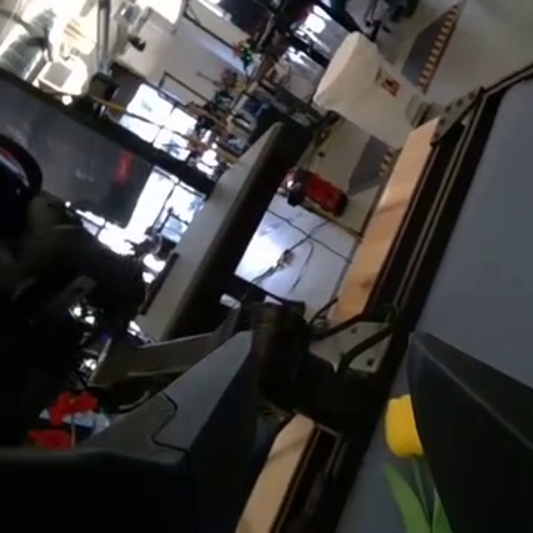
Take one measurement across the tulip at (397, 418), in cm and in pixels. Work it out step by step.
Actual size ≈ 4.4 cm
Edge pixels: (393, 398), (406, 457)
Size in the image = √((406 − 393)² + (457 − 398)²) = 60 px
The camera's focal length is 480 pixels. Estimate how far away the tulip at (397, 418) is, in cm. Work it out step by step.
Distance from the camera = focal length × actual size ÷ size in the image = 480 × 4.4 ÷ 60 = 35.2 cm
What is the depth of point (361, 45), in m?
2.693
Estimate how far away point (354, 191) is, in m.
3.237
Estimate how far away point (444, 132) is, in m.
0.565
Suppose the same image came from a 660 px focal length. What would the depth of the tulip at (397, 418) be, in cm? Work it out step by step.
Distance from the camera = focal length × actual size ÷ size in the image = 660 × 4.4 ÷ 60 = 48.4 cm
